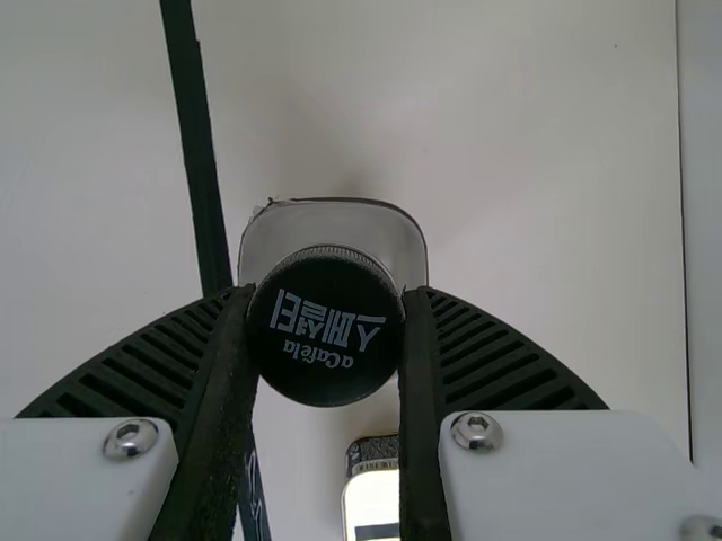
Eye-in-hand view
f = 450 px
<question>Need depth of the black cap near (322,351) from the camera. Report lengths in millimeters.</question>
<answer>106 mm</answer>
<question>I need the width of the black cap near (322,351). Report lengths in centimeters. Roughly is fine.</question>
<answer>4 cm</answer>
